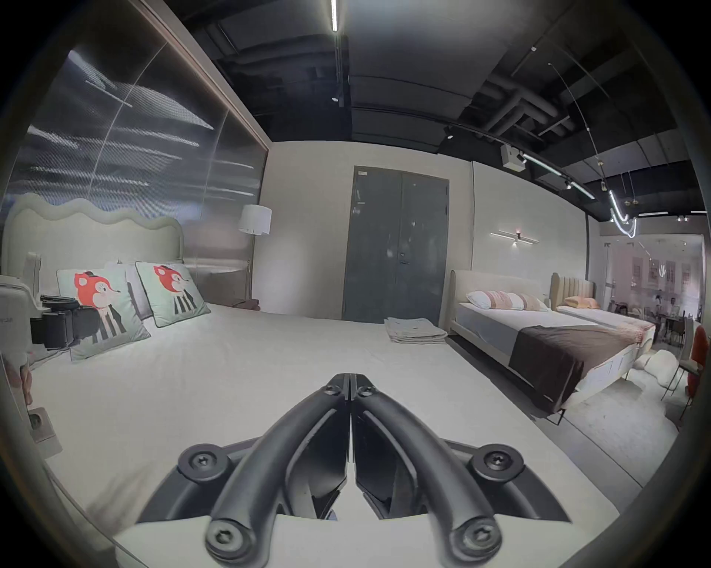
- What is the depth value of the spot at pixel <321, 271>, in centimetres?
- Approx. 288 centimetres
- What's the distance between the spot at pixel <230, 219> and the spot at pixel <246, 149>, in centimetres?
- Approx. 100 centimetres
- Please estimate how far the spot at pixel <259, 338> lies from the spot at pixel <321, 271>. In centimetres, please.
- Approx. 205 centimetres
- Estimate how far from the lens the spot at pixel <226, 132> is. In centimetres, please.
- Approx. 164 centimetres
